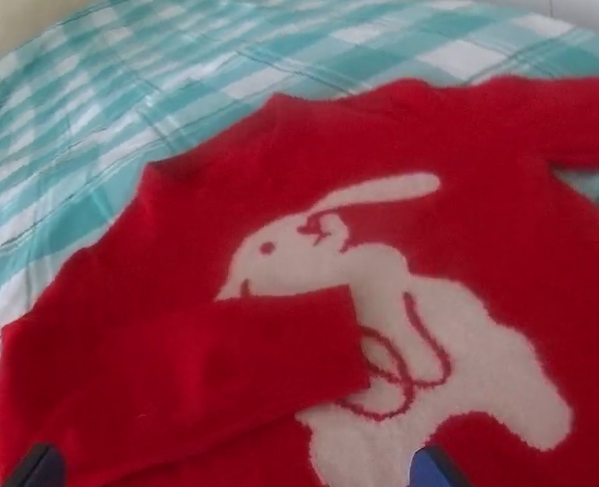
Prompt: What's the camera depth reading for pixel (x=275, y=166)?
a: 0.68 metres
b: 0.33 metres
c: 0.16 metres
Response: b

Prompt: Work out how far pixel (x=267, y=151) is from the camera's viewpoint.
a: 0.04 metres
b: 0.34 metres
c: 0.16 metres
d: 0.08 metres
Response: b

Prompt: Checking: how far is pixel (x=498, y=350) from my camera right now?
a: 0.28 metres
b: 0.43 metres
c: 0.18 metres
d: 0.67 metres
Response: c

Prompt: how far away is pixel (x=336, y=128) from the camera in this shot
a: 0.24 metres
b: 0.34 metres
Response: b

Prompt: how far away is pixel (x=481, y=337) from the camera in this shot
a: 0.02 metres
b: 0.19 metres
c: 0.04 metres
d: 0.09 metres
Response: b

